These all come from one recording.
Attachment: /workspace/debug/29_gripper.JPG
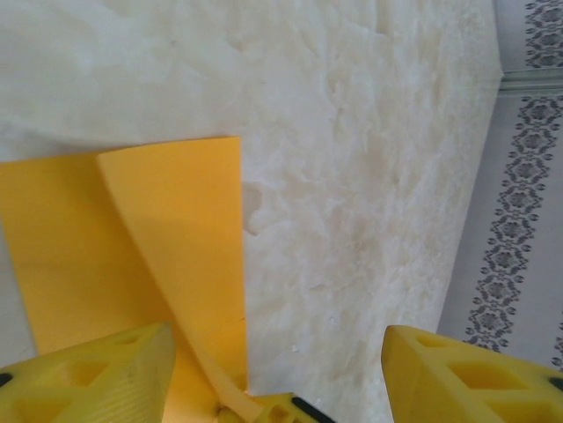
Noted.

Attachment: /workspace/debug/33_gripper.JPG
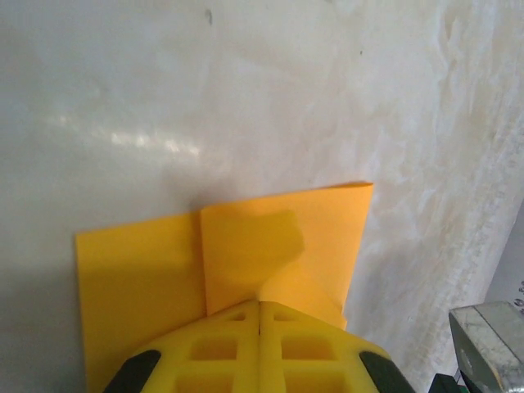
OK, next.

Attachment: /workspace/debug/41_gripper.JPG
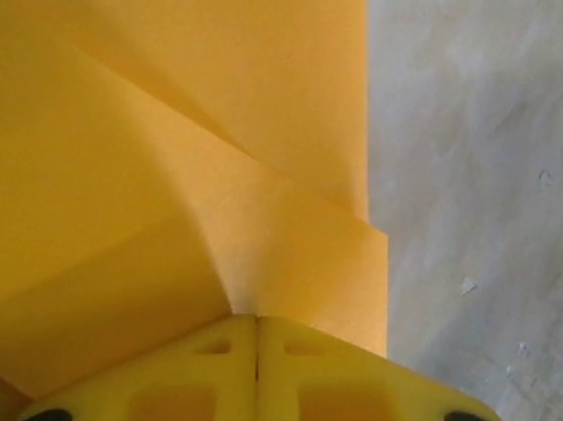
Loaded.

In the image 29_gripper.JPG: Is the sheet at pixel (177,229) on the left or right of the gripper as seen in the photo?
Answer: Left.
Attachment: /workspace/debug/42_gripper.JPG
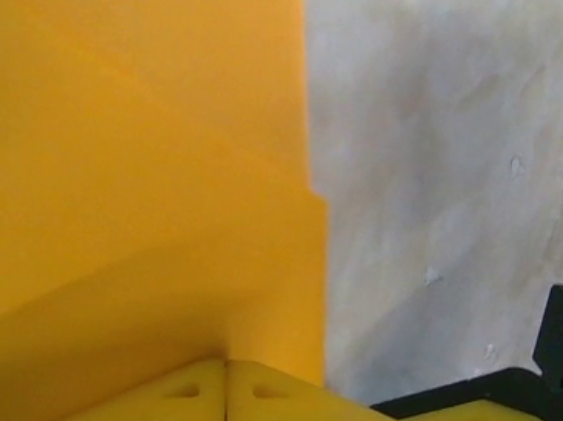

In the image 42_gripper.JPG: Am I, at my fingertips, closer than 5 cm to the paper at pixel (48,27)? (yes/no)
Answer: No.
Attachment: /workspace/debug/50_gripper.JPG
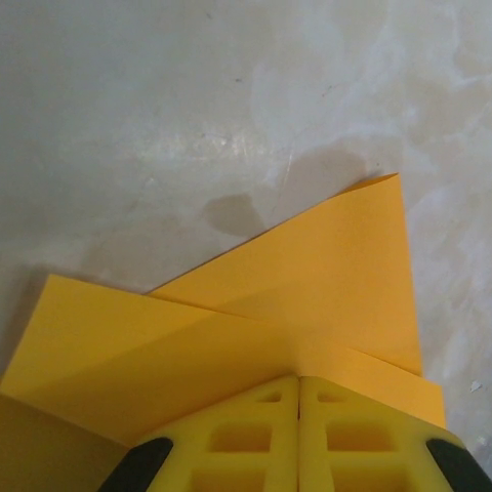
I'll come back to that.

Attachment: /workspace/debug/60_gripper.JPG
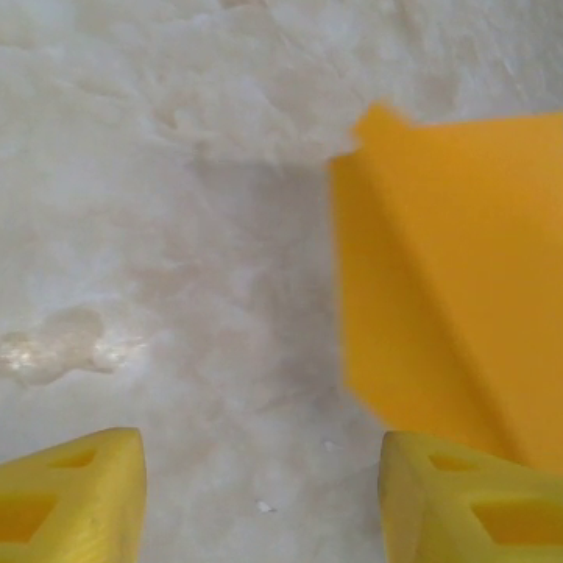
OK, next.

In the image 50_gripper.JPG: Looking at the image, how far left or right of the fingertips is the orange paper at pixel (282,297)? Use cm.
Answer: 0.4 cm to the left.
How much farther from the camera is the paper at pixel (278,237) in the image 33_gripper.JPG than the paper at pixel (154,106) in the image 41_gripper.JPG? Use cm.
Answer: 2.3 cm.
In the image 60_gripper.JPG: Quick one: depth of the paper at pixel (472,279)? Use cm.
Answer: 22.2 cm.
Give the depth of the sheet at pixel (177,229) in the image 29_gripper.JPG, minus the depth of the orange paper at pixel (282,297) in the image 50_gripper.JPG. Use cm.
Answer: 7.1 cm.
